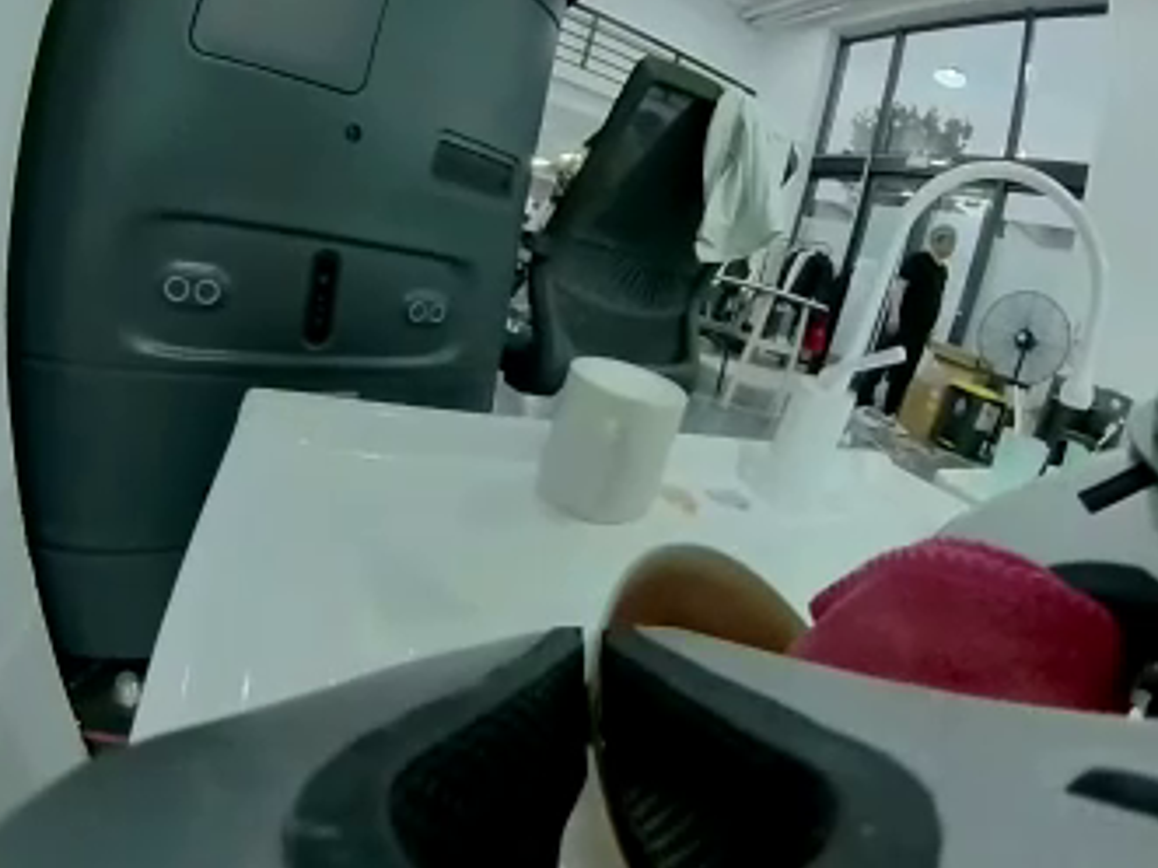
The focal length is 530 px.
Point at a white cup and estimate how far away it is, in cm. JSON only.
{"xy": [610, 439], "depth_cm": 32.2}
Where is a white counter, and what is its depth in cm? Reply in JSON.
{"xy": [351, 516], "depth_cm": 26.0}
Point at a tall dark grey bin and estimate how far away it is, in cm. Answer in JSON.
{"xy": [295, 187], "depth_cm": 42.3}
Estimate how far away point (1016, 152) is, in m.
3.839
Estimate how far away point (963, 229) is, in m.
4.257
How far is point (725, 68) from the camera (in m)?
5.971
